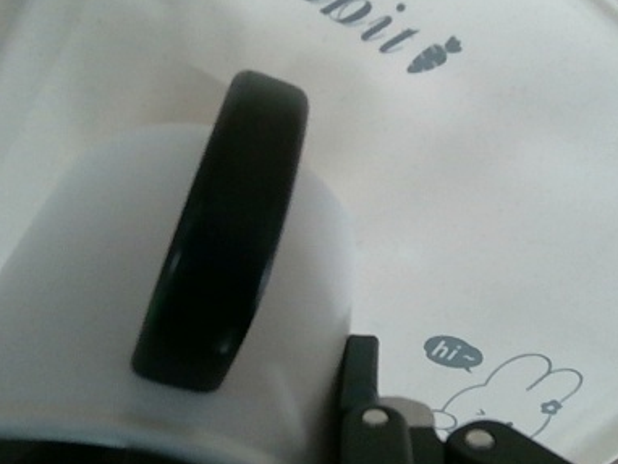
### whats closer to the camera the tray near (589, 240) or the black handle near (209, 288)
The black handle is nearer.

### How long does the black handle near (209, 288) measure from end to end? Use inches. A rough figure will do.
Probably 2 inches.

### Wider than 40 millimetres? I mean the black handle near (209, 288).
no

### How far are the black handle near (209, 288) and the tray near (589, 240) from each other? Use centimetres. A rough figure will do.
Looks like 17 centimetres.

